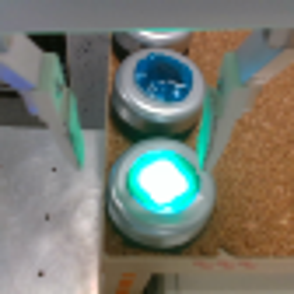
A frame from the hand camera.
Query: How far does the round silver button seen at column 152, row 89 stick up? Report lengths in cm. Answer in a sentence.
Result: In this pose, the height of the round silver button seen at column 152, row 89 is 4.4 cm.
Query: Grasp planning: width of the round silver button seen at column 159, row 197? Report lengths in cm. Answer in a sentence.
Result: To fit around the round silver button seen at column 159, row 197, the fingers should spread 6.2 cm.
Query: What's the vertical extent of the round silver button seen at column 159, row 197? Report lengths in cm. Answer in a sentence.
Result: The round silver button seen at column 159, row 197 stands 3.9 cm high.
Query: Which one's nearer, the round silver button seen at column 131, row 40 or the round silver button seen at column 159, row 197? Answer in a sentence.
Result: Comparing the round silver button seen at column 131, row 40 and the round silver button seen at column 159, row 197, the smaller distance from the camera belongs to the round silver button seen at column 159, row 197.
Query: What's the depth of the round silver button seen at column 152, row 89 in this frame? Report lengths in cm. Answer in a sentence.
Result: The scene depth at the round silver button seen at column 152, row 89 is 26.4 cm.
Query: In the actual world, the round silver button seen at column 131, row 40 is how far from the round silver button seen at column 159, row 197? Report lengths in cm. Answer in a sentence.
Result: The distance from the round silver button seen at column 131, row 40 to the round silver button seen at column 159, row 197 is 14.5 cm.
